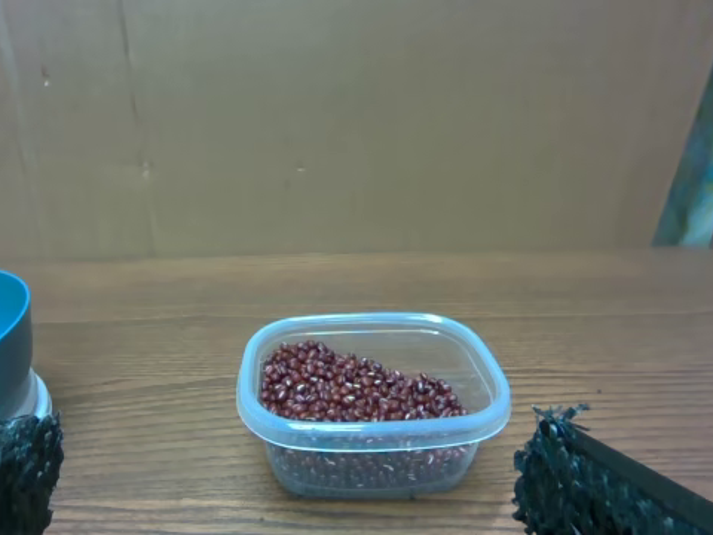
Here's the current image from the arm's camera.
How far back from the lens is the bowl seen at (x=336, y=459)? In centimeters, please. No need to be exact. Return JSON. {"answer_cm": 27}
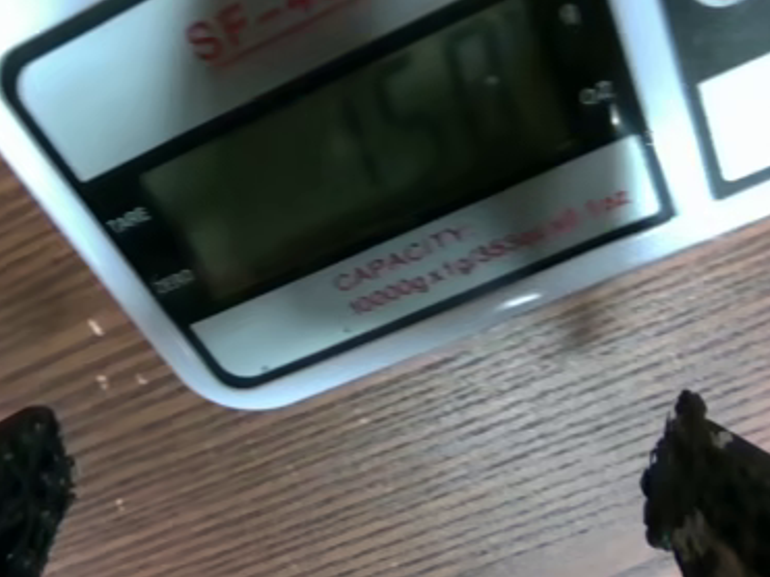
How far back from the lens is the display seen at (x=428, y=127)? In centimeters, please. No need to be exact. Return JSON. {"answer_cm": 8}
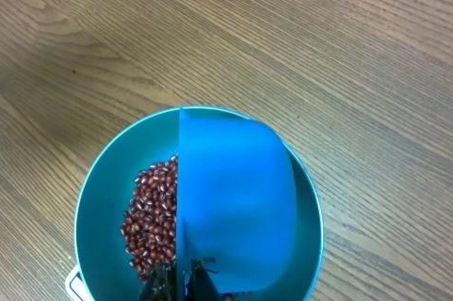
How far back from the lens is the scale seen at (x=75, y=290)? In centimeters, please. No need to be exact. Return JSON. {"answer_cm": 30}
